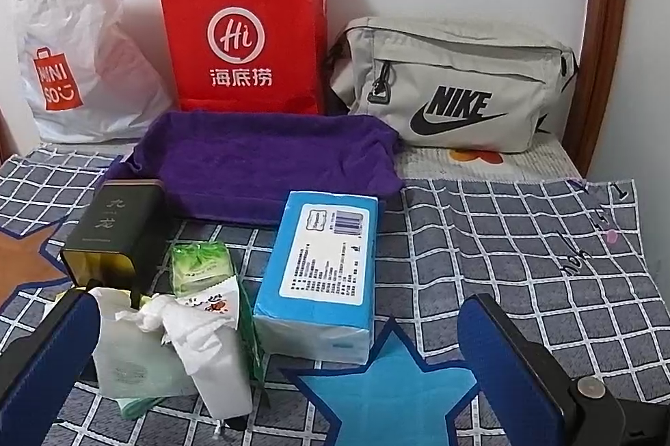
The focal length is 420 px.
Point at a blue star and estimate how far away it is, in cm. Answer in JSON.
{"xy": [390, 409], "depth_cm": 27.4}
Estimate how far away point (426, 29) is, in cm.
54.5
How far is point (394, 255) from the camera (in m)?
0.418
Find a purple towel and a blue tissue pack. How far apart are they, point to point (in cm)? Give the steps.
Purple towel: pixel (223, 166), depth ≈ 57.2 cm
Blue tissue pack: pixel (314, 304), depth ≈ 30.4 cm
Offset in the image plane ≈ 14.9 cm
Depth offset = 57.2 - 30.4 = 26.8 cm
Distance = sqrt(offset in the image plane^2 + depth offset^2) = sqrt(14.9^2 + 26.8^2) = 30.7 cm
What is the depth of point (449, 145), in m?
0.582
